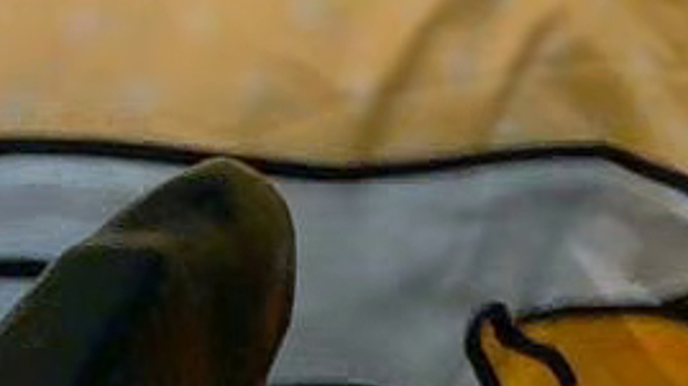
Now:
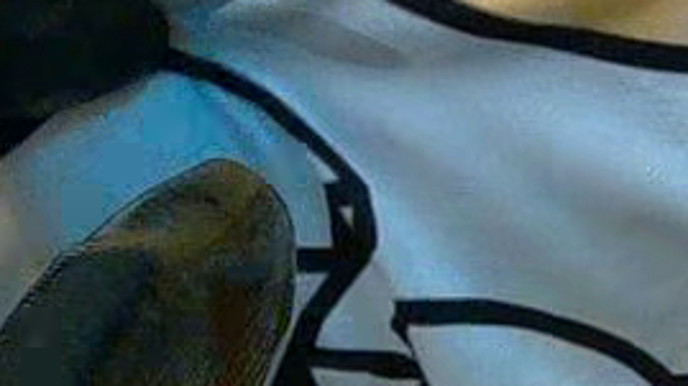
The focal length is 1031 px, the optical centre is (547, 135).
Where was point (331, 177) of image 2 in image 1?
hidden
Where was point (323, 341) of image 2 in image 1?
out of view
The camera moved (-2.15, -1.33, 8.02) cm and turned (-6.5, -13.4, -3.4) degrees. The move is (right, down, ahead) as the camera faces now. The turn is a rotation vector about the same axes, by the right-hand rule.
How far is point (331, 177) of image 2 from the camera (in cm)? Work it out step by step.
Same point in image 1: hidden, so can't triangulate
Estimated depth ~ 22.5 cm
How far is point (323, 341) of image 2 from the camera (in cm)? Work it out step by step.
Same point in image 1: out of view, so can't triangulate
Estimated depth ~ 23.8 cm
